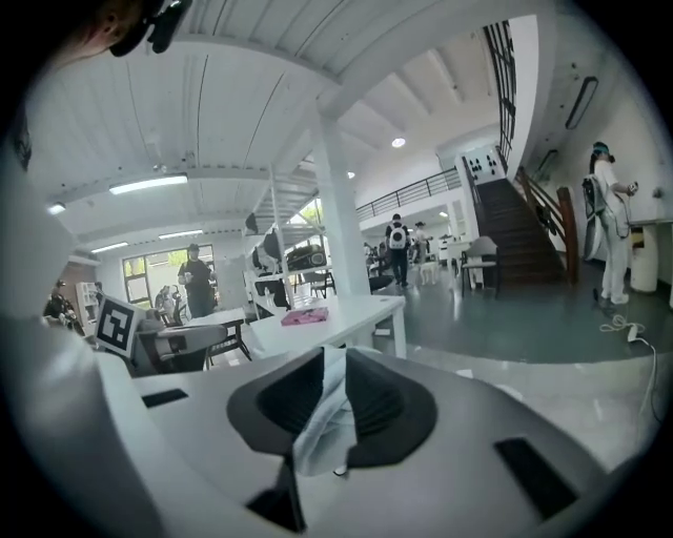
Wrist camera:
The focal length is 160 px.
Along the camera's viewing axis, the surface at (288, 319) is eighty-one centimetres out.
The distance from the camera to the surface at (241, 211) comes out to three hundred sixty-one centimetres.
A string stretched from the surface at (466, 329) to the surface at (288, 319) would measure one hundred forty-nine centimetres.
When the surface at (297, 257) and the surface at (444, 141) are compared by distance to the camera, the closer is the surface at (297, 257).
